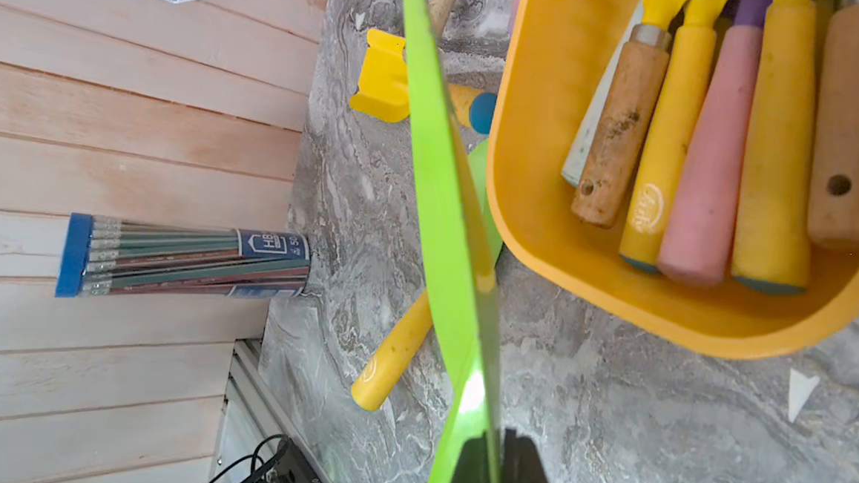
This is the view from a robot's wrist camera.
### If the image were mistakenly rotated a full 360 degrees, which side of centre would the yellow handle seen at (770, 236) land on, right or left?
right

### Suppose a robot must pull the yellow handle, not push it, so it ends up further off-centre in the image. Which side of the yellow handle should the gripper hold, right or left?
right

